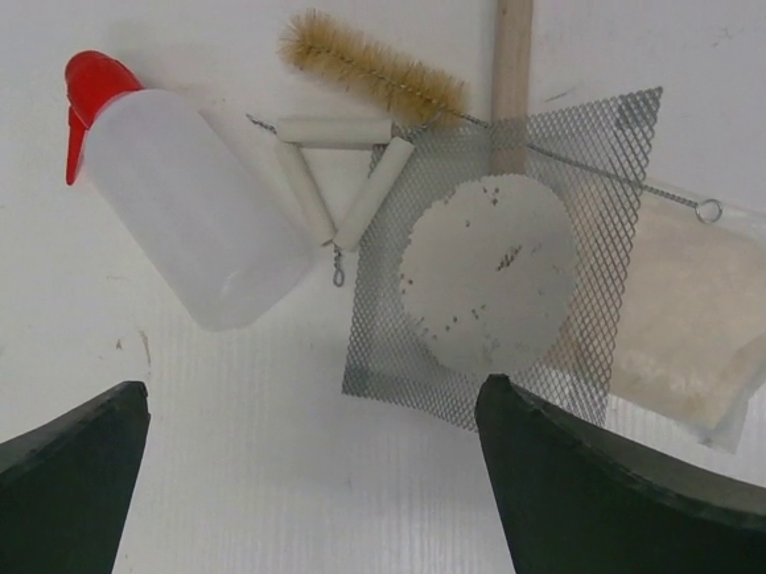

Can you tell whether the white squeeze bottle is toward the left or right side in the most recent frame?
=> Left.
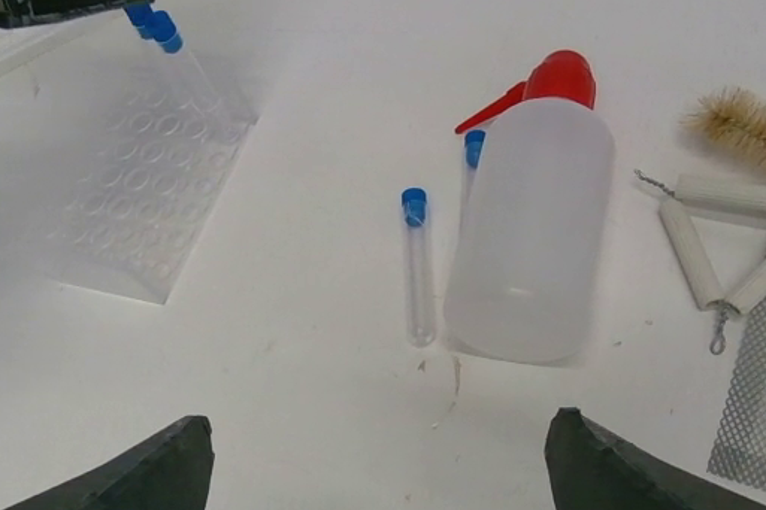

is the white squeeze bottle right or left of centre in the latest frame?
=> Right.
